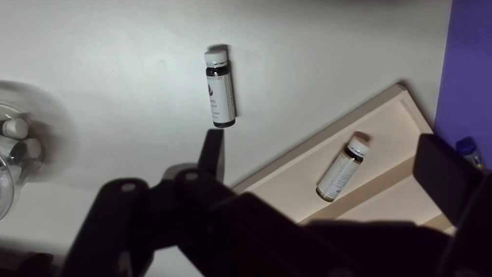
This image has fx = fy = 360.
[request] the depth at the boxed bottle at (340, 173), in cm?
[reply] Maybe 38.6 cm.
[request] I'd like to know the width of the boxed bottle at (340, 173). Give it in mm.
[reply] It measures about 25 mm.
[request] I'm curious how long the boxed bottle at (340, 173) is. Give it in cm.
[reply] 8.5 cm, roughly.
